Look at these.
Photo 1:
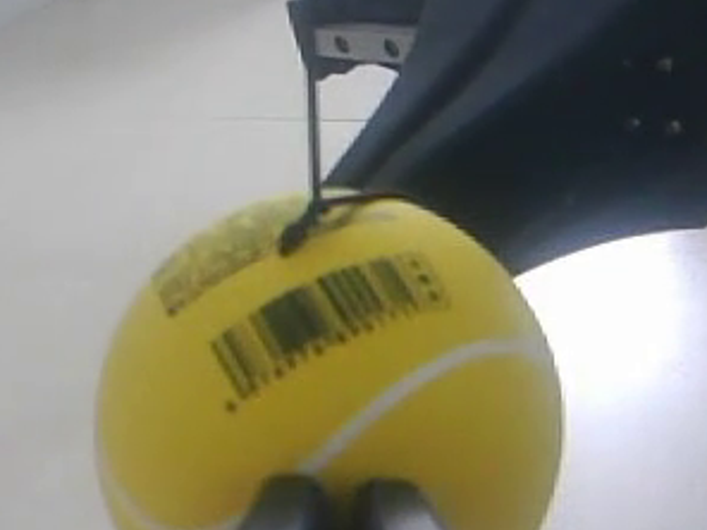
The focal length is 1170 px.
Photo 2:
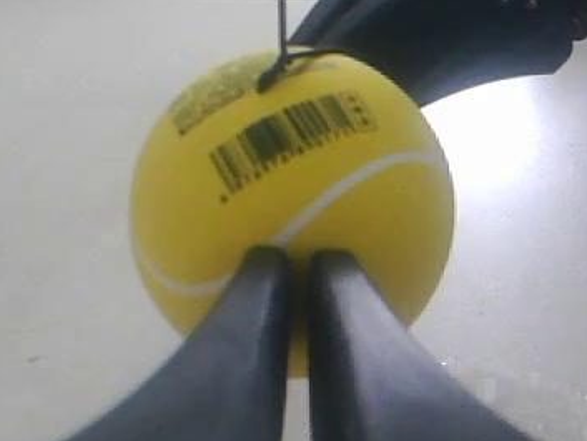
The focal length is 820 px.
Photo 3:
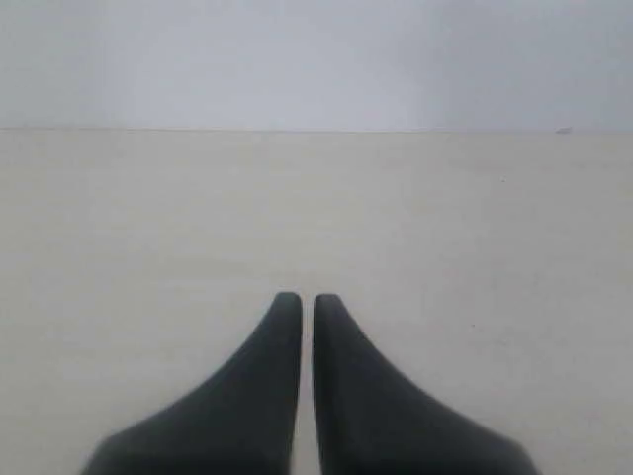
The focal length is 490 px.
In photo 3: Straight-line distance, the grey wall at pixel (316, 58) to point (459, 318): thirty-seven centimetres.
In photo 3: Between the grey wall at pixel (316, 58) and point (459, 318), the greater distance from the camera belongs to the grey wall at pixel (316, 58).
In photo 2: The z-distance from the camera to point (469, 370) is thirty-six centimetres.
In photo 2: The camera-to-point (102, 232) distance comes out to forty-seven centimetres.
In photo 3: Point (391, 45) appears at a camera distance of fifty-nine centimetres.
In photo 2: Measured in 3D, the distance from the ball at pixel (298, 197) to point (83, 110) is fifty centimetres.
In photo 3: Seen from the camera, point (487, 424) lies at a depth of thirty centimetres.
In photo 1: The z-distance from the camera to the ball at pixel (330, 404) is thirteen centimetres.
